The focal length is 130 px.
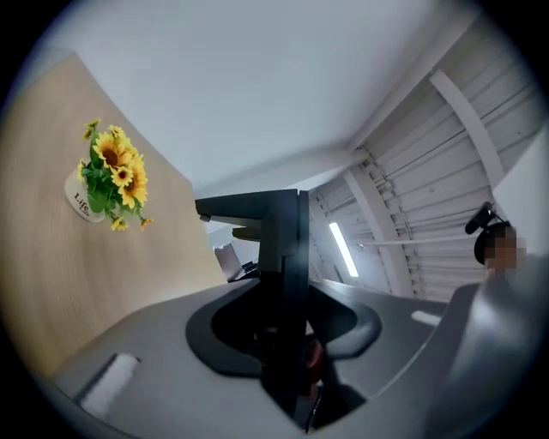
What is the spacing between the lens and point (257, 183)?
1297 millimetres

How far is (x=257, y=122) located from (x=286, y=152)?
492mm

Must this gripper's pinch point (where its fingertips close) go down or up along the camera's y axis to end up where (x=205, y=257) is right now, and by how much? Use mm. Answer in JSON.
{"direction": "down", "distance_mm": 202}

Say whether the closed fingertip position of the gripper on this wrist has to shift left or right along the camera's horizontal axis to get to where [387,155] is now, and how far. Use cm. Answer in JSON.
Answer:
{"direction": "right", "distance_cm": 148.7}

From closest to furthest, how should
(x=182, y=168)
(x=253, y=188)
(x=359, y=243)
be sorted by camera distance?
(x=182, y=168)
(x=253, y=188)
(x=359, y=243)

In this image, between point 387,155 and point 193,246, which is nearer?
point 193,246

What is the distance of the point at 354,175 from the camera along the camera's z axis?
180.4 cm

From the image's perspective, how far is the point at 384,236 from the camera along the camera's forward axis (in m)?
1.671

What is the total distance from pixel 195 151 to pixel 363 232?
2806mm

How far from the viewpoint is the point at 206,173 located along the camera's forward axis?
93.5 centimetres

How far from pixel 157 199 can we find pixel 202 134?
447mm

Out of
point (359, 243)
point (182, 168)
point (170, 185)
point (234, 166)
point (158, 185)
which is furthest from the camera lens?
point (359, 243)

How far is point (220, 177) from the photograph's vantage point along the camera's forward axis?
1.068m

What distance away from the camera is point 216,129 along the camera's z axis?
62.0cm

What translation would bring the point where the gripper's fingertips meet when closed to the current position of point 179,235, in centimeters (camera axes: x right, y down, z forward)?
(-48.2, 3.1, 43.1)

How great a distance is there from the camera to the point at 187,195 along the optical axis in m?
0.769

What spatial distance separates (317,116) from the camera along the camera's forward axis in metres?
0.767

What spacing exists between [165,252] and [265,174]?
1142 mm

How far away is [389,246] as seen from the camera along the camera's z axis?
1662 millimetres

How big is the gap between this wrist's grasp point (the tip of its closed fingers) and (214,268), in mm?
884

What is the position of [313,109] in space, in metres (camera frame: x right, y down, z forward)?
(0.239, -0.720, 0.693)

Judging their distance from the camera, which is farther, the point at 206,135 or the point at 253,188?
the point at 253,188

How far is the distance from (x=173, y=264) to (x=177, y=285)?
83 millimetres

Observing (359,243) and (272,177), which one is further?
(359,243)

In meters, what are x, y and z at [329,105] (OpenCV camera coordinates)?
(0.357, -0.765, 0.683)

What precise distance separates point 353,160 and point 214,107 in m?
1.762

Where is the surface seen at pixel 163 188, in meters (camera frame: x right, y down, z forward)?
(-0.525, -0.138, 0.477)
